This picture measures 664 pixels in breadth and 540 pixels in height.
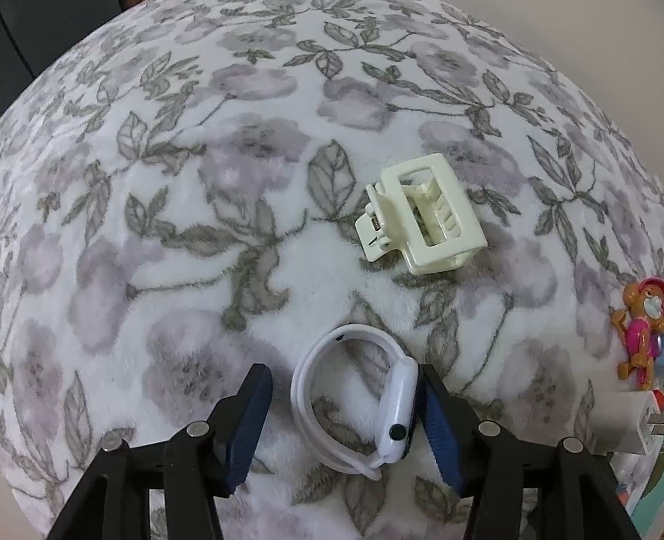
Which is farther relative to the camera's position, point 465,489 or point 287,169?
point 287,169

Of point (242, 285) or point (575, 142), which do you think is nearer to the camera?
point (242, 285)

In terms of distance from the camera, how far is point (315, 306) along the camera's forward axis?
133 millimetres

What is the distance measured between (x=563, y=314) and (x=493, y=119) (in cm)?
14.9

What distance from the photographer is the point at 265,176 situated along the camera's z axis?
154 millimetres

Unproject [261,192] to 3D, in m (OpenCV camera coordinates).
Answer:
(-0.037, -0.040, 0.151)

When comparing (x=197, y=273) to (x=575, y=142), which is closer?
(x=197, y=273)

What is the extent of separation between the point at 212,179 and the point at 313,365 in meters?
0.111

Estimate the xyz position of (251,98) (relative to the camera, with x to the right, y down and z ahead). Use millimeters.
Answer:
(-54, -117, 177)

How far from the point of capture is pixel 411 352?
0.129 m

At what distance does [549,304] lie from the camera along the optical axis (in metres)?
0.140

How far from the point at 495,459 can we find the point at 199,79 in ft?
0.902

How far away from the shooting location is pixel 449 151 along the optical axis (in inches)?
6.68

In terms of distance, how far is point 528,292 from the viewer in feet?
0.465

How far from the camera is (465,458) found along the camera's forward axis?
0.204 ft

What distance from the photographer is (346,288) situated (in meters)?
0.137

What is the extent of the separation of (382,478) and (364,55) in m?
0.284

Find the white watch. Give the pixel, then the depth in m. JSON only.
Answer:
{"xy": [359, 406], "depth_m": 0.120}
